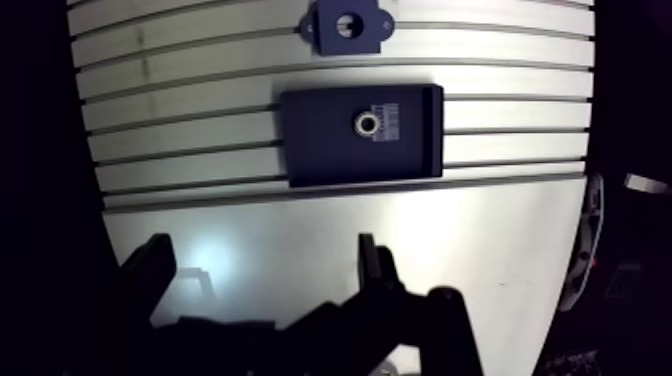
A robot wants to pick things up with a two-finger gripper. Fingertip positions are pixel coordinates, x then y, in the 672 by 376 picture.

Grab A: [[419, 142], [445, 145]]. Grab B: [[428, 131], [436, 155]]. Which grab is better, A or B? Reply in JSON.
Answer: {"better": "A", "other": "too_narrow"}

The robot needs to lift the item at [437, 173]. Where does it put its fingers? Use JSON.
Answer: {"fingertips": [[360, 77], [362, 100]]}

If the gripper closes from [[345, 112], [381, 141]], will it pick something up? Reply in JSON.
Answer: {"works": true}

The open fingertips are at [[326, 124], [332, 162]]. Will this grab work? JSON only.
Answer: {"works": false, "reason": "misses"}

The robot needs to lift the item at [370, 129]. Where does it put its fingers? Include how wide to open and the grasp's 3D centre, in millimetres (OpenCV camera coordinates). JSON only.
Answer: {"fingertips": [[349, 135], [384, 111]], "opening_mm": 57, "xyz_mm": [46, -99, 502]}

